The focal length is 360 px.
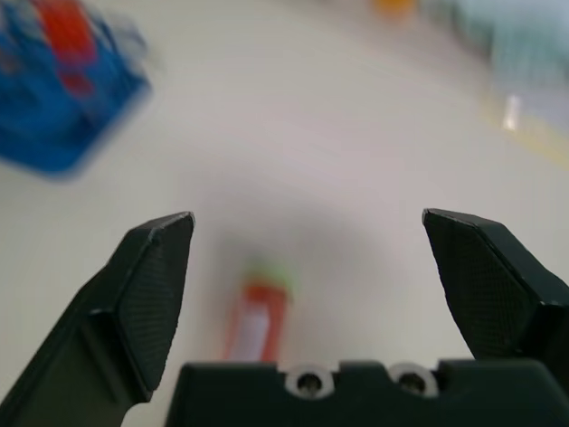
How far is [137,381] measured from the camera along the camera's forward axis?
0.068m

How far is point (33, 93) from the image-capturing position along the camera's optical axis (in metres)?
0.224

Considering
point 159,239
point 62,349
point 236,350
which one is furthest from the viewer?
point 236,350

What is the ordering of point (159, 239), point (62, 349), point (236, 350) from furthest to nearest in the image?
point (236, 350) > point (159, 239) > point (62, 349)

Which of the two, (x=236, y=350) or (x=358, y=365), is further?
(x=236, y=350)

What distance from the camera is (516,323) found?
0.065 metres

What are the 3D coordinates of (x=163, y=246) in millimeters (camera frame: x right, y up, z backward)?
(-27, -7, -80)

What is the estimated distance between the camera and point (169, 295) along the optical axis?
0.273 ft

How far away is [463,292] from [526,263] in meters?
0.019

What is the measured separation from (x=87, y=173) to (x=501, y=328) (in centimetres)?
26.3

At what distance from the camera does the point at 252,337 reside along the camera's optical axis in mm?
191

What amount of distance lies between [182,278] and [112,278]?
30 millimetres

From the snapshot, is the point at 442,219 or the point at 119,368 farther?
the point at 442,219

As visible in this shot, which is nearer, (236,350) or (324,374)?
(324,374)

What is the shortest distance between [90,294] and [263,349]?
14.0cm

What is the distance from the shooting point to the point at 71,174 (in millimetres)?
248

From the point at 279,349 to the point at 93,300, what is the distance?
0.160m

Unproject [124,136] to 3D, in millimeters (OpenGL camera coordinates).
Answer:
(-125, 61, -277)

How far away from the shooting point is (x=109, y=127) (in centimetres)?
27.6

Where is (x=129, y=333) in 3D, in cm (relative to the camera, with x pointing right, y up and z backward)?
(-2.8, -2.2, -6.3)

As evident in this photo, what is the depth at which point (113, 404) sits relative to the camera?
0.064 meters

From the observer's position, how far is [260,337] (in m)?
0.191
